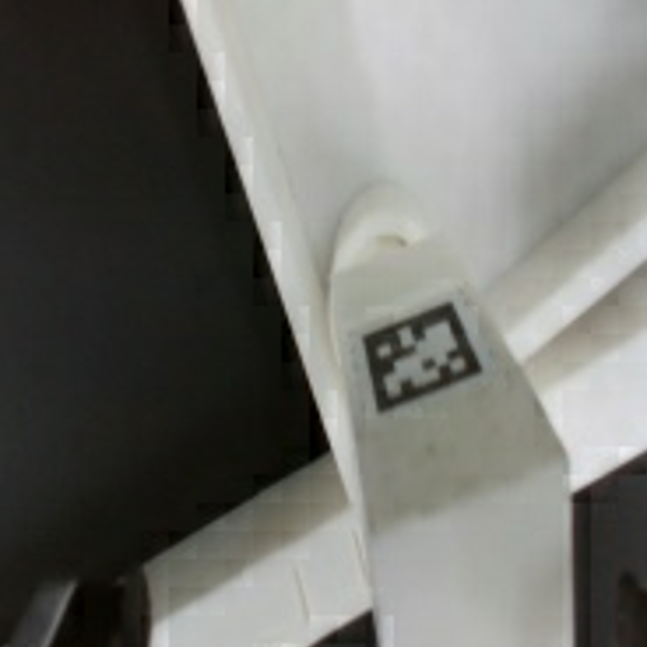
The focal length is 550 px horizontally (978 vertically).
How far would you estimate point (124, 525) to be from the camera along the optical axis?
20.5 centimetres

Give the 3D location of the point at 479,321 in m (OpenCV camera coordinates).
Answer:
(0.032, 0.000, 0.112)

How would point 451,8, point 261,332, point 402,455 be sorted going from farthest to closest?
point 261,332, point 451,8, point 402,455

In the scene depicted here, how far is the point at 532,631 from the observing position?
3.48 inches

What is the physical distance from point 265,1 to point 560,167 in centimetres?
9.6

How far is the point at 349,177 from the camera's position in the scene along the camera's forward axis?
0.580ft

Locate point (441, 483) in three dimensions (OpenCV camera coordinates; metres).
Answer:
(0.018, 0.014, 0.086)

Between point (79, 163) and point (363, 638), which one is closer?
point (79, 163)

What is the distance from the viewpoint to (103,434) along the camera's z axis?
7.86 inches

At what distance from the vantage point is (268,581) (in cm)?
17.1

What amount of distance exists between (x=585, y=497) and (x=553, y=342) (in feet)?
0.17

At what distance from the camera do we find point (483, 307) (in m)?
0.12

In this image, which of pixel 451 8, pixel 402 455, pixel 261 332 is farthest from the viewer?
pixel 261 332

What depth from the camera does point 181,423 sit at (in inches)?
7.75

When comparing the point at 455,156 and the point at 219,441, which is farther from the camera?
the point at 219,441

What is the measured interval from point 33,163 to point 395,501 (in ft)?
0.50

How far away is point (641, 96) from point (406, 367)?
109 mm

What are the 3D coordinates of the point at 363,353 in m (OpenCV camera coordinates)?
(0.008, 0.004, 0.116)

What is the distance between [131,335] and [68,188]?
0.110ft

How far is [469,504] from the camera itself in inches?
3.24

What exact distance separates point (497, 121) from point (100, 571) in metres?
0.17

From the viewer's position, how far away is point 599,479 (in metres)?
0.19
